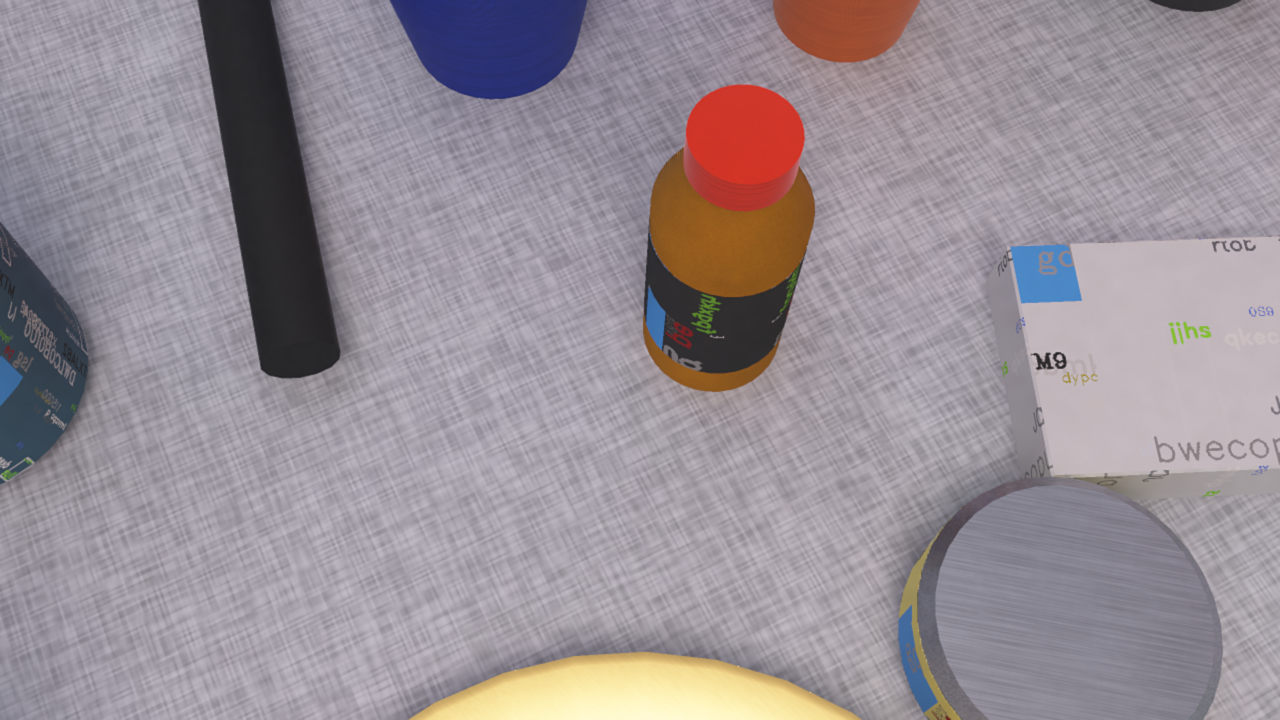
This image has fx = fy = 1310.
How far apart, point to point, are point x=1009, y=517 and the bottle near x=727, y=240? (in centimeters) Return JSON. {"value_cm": 11.6}
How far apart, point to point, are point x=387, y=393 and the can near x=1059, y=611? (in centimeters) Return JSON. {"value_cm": 21.4}
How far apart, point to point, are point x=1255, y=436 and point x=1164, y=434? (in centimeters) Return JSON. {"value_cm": 2.8}
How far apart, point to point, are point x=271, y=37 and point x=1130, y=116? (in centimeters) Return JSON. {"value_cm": 30.6}
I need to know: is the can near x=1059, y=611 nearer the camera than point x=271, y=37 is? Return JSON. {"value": true}
